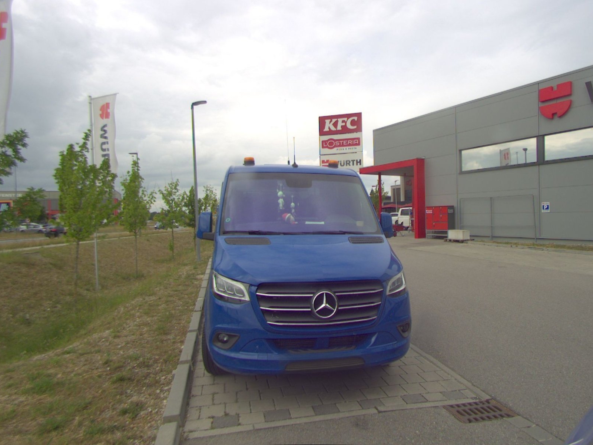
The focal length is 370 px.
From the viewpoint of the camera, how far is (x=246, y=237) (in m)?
3.54

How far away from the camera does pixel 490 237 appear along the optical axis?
680 inches

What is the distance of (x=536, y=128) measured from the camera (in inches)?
599

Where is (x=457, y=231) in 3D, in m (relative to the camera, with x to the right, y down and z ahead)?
(7.66, 0.40, 17.16)

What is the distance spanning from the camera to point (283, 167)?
4530 mm

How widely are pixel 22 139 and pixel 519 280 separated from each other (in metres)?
10.2

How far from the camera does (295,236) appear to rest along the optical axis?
11.9 ft

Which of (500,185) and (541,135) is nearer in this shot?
(541,135)

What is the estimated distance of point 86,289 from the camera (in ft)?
51.6

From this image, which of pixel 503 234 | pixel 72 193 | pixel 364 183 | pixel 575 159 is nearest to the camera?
pixel 364 183

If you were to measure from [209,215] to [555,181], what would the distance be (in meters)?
15.7

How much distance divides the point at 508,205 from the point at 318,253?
53.3 ft

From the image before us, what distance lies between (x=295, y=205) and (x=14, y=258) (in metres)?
15.5

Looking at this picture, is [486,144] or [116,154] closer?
[116,154]

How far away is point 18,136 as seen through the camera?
23.0 feet

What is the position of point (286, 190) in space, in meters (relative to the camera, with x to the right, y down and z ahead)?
(-0.11, -0.36, 4.37)

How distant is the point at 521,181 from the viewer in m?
15.8

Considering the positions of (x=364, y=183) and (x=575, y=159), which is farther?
(x=575, y=159)

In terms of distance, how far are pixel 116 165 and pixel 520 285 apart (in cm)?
1483

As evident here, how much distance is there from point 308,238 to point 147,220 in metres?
17.9

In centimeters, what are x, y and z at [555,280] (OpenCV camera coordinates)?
(543, 116, 749)

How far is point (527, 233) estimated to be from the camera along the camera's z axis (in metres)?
15.7

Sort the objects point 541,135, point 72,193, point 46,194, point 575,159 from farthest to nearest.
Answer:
point 541,135, point 575,159, point 72,193, point 46,194
